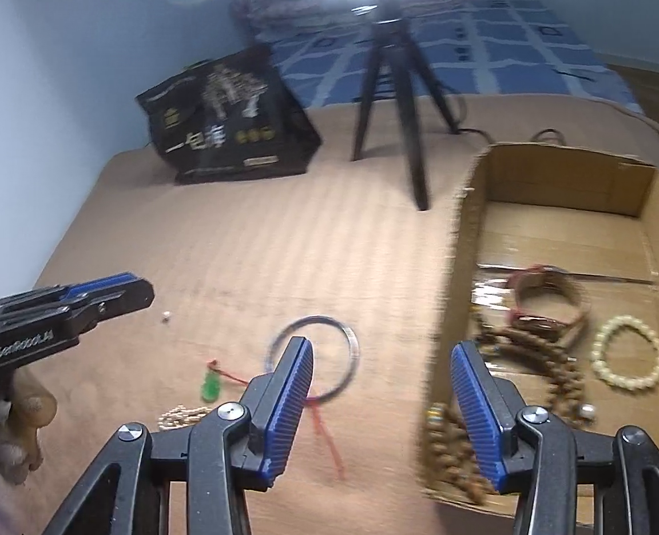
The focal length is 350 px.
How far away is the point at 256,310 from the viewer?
1.008 ft

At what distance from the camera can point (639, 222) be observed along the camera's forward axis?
0.22 meters

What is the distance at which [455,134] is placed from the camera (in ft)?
1.26

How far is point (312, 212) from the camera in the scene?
0.36 metres

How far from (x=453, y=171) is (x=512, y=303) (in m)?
0.18

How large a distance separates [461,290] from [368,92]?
22.8 cm

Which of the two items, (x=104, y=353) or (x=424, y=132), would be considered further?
(x=424, y=132)

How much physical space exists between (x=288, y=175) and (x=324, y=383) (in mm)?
266

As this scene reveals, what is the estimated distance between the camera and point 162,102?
0.40 meters

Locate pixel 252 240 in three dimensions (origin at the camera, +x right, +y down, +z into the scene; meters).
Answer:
(-0.081, -0.027, 0.364)

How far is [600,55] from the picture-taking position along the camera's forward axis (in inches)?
39.39

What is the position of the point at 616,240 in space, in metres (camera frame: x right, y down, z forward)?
(0.239, -0.021, 0.223)

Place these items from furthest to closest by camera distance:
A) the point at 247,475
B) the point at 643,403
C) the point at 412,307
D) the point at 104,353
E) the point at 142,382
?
the point at 104,353
the point at 142,382
the point at 412,307
the point at 643,403
the point at 247,475

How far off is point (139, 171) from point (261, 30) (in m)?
0.70

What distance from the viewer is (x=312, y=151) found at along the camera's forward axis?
0.42 meters

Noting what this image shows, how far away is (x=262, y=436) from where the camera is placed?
7.4cm

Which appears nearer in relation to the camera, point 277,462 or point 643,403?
point 277,462

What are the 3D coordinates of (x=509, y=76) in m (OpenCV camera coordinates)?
(0.289, -0.316, 0.461)

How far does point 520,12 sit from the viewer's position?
71.9 cm

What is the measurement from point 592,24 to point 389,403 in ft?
5.58

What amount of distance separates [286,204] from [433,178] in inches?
6.35

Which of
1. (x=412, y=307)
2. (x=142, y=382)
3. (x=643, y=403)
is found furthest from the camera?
(x=142, y=382)

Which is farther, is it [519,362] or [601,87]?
[601,87]
